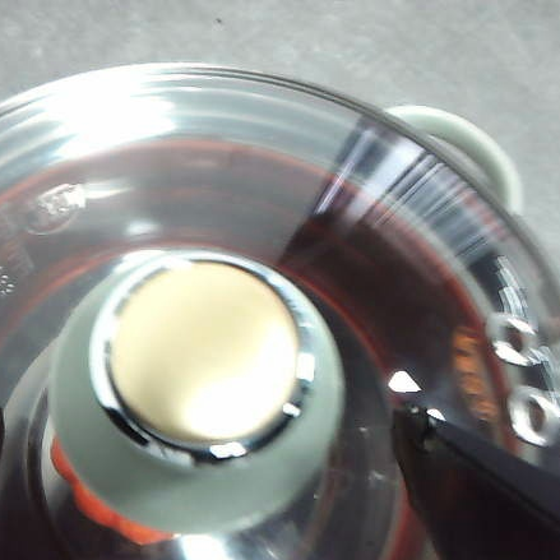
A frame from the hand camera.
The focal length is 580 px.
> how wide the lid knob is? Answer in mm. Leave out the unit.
39
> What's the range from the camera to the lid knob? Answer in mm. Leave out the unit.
119
